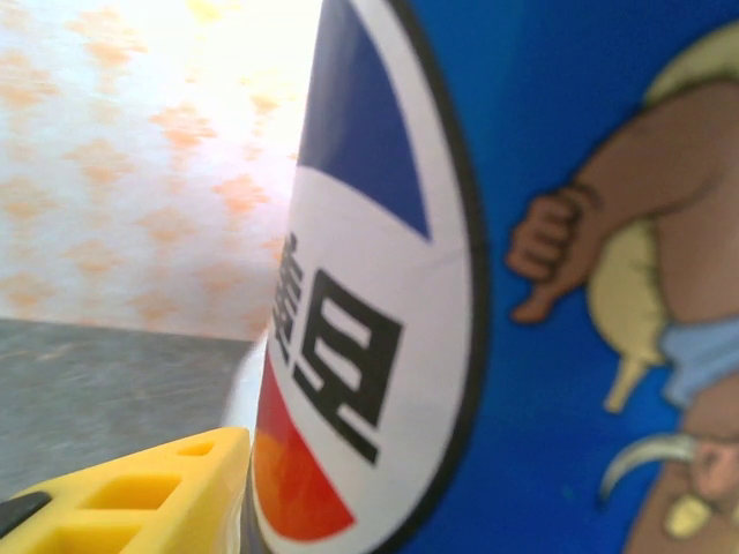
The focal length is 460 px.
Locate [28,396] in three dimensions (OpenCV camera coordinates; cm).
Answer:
(-35.5, 12.5, 47.6)

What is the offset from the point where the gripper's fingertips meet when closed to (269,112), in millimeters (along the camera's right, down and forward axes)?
(-99, -207, 377)

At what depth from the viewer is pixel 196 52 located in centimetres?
42.0

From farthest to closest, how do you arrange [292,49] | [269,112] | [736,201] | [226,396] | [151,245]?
[226,396] > [151,245] > [269,112] > [292,49] > [736,201]

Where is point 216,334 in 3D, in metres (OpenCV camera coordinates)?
(-0.208, 0.079, 0.641)

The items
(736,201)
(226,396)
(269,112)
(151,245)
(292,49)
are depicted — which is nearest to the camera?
(736,201)

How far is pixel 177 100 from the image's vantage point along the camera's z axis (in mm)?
442

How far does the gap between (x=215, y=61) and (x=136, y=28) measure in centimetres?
6.9

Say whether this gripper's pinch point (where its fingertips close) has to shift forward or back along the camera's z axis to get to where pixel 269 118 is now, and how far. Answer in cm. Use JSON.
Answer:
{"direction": "forward", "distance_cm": 38.0}

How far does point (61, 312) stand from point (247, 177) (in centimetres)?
29.5

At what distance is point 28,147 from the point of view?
1.439ft

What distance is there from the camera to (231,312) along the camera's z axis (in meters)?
0.624

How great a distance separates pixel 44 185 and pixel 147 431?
0.922ft

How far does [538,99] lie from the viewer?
4.5 centimetres

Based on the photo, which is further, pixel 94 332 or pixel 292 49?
pixel 94 332

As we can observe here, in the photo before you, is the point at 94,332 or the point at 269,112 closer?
the point at 269,112

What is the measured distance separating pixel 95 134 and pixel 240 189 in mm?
150

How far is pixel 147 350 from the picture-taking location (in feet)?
1.894

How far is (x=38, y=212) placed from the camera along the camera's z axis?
1.575ft

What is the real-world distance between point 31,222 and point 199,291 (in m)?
0.194

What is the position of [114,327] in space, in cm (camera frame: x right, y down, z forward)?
(-32.4, 6.4, 58.7)

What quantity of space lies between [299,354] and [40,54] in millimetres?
477

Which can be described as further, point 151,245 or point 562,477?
point 151,245

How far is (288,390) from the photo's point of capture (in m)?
0.066

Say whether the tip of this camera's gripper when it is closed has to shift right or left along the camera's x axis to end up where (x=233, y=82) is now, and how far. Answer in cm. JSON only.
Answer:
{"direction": "left", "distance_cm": 12.9}

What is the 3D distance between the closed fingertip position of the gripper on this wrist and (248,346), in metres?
0.581

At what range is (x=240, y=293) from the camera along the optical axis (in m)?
0.608
